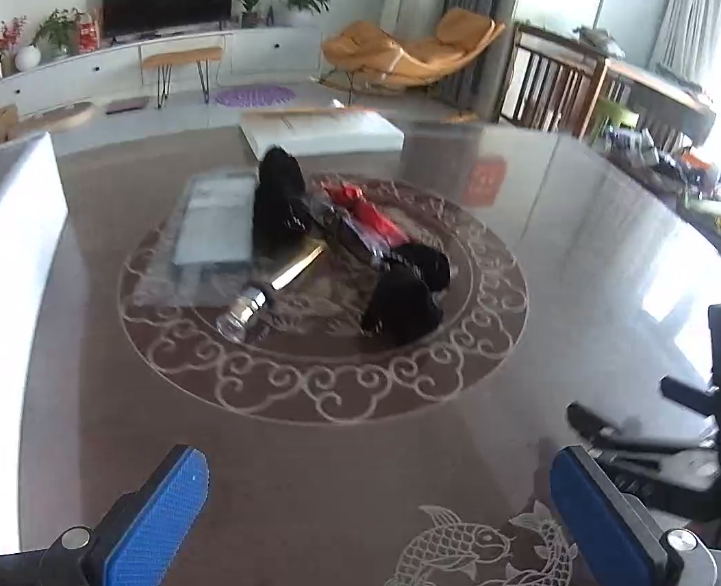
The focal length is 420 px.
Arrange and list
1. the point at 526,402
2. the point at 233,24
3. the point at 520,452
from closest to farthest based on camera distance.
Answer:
the point at 520,452 < the point at 526,402 < the point at 233,24

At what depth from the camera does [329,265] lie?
0.361m

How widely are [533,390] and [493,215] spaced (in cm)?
24.6

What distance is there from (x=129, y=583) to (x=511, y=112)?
2.846m

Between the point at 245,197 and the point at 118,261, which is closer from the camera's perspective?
the point at 118,261

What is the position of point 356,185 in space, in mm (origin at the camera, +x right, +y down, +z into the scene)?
(-5, -125, 480)

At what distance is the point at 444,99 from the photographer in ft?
8.685

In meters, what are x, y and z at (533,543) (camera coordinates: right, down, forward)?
(0.099, 0.142, 0.196)

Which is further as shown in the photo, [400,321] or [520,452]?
[400,321]

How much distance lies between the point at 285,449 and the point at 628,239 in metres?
0.514

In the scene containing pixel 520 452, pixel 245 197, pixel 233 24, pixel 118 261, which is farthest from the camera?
pixel 233 24

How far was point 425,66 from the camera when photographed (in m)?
1.950

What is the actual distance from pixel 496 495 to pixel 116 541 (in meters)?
0.215

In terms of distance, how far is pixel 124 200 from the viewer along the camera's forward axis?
0.416 m

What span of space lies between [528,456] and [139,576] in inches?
9.40

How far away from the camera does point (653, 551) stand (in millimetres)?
55

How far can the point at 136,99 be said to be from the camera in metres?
2.290

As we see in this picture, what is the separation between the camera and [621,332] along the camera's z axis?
345 millimetres

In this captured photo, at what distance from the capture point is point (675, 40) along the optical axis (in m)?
2.155

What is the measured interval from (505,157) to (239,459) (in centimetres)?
59.4

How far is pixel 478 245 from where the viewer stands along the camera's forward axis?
16.33 inches

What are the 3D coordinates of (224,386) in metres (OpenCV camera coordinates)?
(-0.088, 0.059, 0.257)
